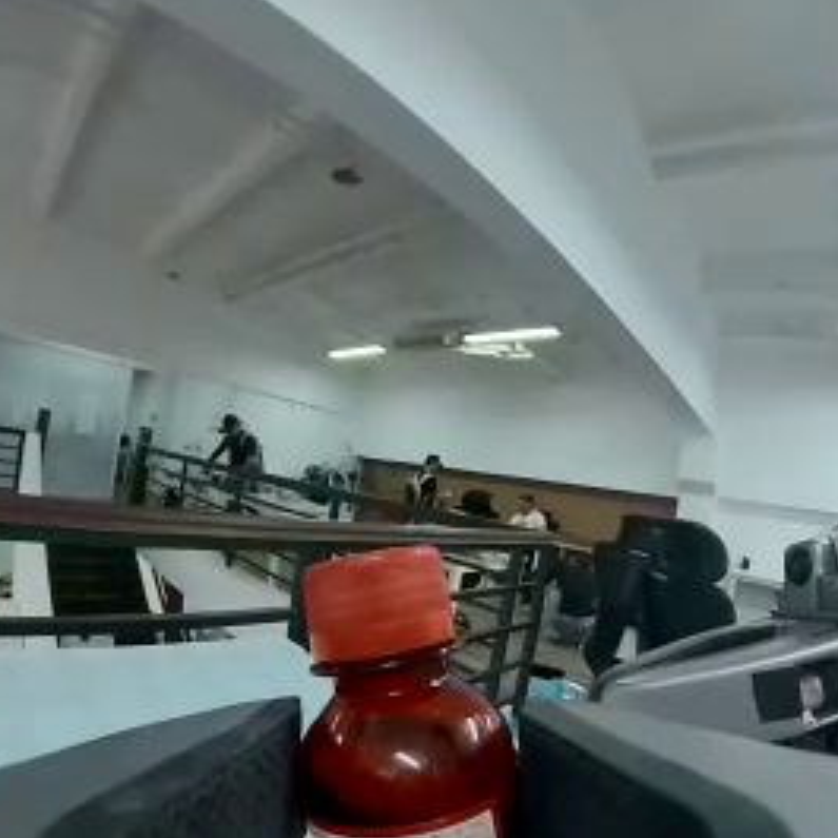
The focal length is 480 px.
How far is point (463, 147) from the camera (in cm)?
133.4
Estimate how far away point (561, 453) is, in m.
5.509
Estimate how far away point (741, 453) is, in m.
4.459
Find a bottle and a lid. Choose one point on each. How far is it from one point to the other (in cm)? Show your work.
Bottle: at (409, 766), depth: about 8.1 cm
Lid: at (384, 602), depth: about 8.9 cm
Offset in the image plane: about 3.0 cm
Depth offset = 8.9 - 8.1 = 0.8 cm
Straight-line distance = sqrt(offset in the image plane^2 + depth offset^2) = sqrt(3.0^2 + 0.8^2) = 3.1 cm
